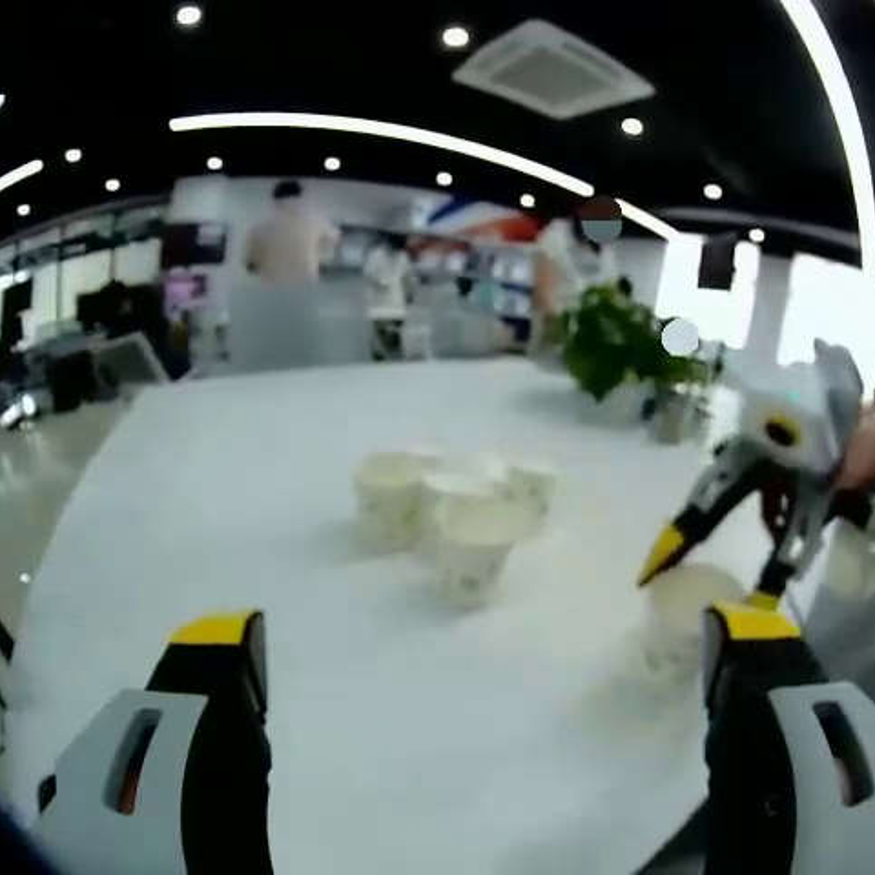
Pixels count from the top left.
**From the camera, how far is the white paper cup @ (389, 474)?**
36.4 cm from the camera.

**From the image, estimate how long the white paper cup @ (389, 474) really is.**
I'd put the white paper cup @ (389, 474) at 10.0 cm.

